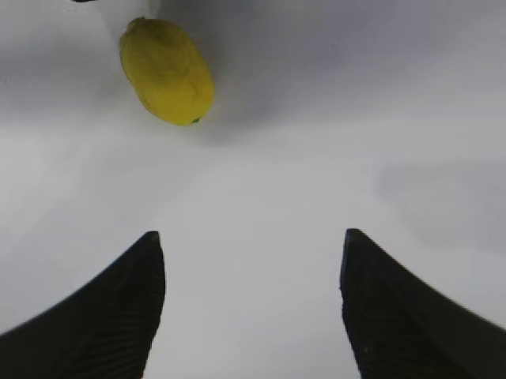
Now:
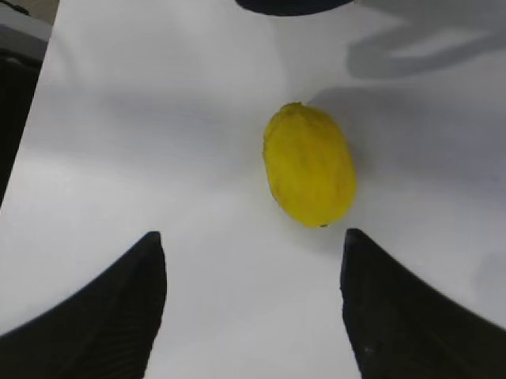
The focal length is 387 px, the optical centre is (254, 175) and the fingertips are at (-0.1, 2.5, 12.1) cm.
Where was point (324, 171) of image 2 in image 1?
[180, 75]
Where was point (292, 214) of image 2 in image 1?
[166, 119]
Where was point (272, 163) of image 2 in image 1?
[135, 79]
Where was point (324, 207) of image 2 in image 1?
[191, 107]
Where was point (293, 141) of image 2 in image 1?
[144, 55]
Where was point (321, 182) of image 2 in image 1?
[180, 86]
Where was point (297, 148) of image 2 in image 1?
[151, 60]
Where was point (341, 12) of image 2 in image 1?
out of view
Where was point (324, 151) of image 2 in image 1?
[175, 57]
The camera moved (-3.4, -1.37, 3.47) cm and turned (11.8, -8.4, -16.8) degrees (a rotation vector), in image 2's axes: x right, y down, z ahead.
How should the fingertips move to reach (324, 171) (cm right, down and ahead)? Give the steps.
Match in image 1: (180, 75)
Lens distortion: small
With the camera's turn undone = (180, 75) rotated by (-11.8, 8.4, 16.8) degrees = (258, 148)
Disparity in x = 258 − 324 = -66 px
Pixels from centre = 258 − 254 = 4 px
Depth = (focal length × move right − pixels from centre × move ahead) ÷ disparity = (387 × (-3.4) − 4 × 3.47) ÷ (-66) = (-1315.8 − 13.88) ÷ (-66) = -1329.68 ÷ (-66) = 20.1 cm
Right of the camera = (x − centre x) × depth ÷ focal length = (324 − 254) × 20.1 ÷ 387 = 3.6 cm
Down from the camera = (y − centre y) × depth ÷ focal length = (171 − 175) × 20.1 ÷ 387 = -0.2 cm
From the fingertips = (right, down, depth) − fingertips = (3.6, -0.2, 20.1) − (-0.1, 2.5, 12.1) = (3.7, -2.7, 8.0) cm
If I closed now, would that point be between the fingertips? no
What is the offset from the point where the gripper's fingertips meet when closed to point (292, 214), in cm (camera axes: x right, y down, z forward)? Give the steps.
Match in image 1: (166, 119)
Lens distortion: small
With the camera's turn undone = (166, 119) rotated by (-11.8, 8.4, 16.8) degrees = (232, 184)
Disparity in x = 232 − 292 = -60 px
Pixels from centre = 232 − 254 = -22 px
Depth = (focal length × move right − pixels from centre × move ahead) ÷ disparity = (387 × (-3.4) − (-22) × 3.47) ÷ (-60) = (-1315.8 − (-76.34)) ÷ (-60) = -1239.46 ÷ (-60) = 20.7 cm
Right of the camera = (x − centre x) × depth ÷ focal length = (292 − 254) × 20.7 ÷ 387 = 2.0 cm
Down from the camera = (y − centre y) × depth ÷ focal length = (214 − 175) × 20.7 ÷ 387 = 2.1 cm
From the fingertips = (right, down, depth) − fingertips = (2.0, 2.1, 20.7) − (-0.1, 2.5, 12.1) = (2.1, -0.4, 8.6) cm
If I closed now, would that point be between the fingertips? no
